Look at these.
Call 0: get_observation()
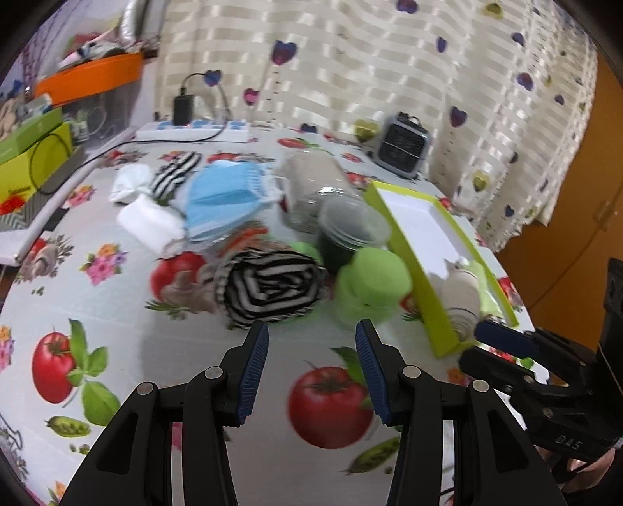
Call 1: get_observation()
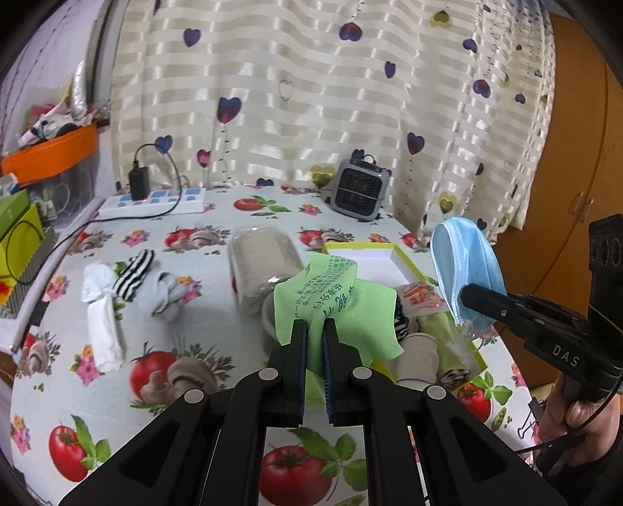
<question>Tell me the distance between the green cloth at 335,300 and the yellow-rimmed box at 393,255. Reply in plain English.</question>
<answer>Around 338 mm.</answer>
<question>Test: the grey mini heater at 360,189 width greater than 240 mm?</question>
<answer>no</answer>
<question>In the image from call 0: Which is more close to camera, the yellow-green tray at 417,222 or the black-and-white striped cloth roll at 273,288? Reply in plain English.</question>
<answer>The black-and-white striped cloth roll, it seems.</answer>
